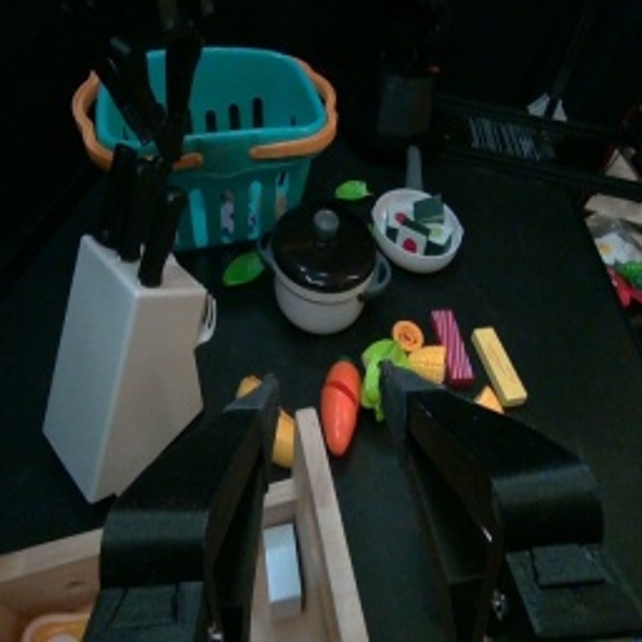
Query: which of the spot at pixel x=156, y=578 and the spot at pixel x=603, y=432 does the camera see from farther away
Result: The spot at pixel x=603, y=432.
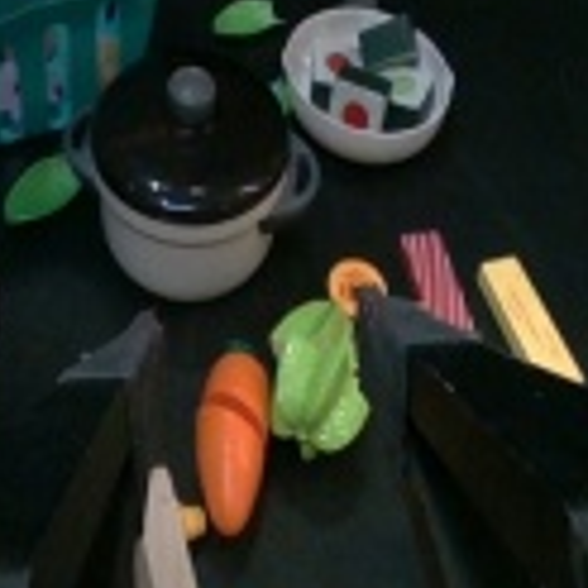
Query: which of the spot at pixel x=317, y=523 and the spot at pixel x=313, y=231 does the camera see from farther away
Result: The spot at pixel x=313, y=231.
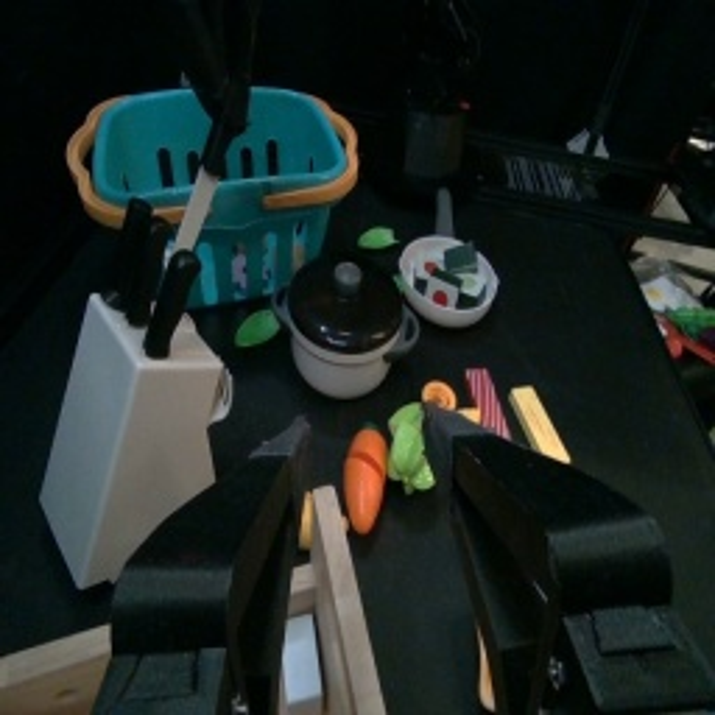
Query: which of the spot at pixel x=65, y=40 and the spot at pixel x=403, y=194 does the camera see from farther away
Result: The spot at pixel x=403, y=194.
